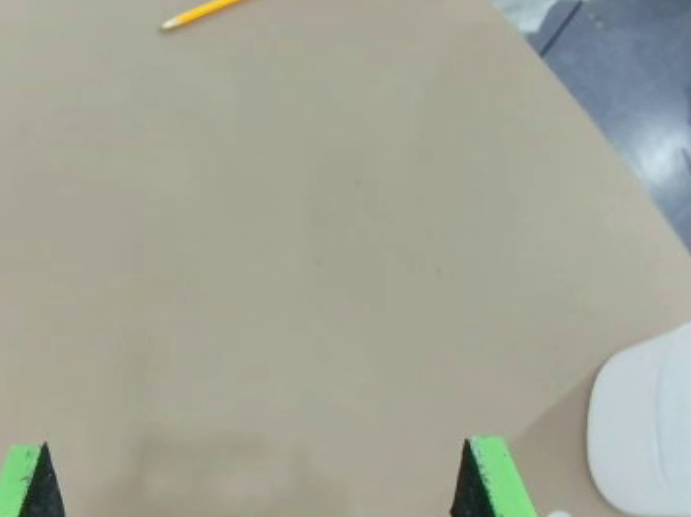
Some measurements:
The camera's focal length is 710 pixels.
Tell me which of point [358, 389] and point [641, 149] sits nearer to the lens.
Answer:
point [358, 389]
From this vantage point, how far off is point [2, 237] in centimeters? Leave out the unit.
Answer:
45.7
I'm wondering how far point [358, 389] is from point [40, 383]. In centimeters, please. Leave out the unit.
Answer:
21.5
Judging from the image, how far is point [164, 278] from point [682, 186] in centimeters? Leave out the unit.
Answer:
166.1
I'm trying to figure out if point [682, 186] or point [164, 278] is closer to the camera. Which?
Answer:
point [164, 278]
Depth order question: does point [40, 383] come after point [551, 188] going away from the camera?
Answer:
No.
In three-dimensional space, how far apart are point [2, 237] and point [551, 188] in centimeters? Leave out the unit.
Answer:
42.1
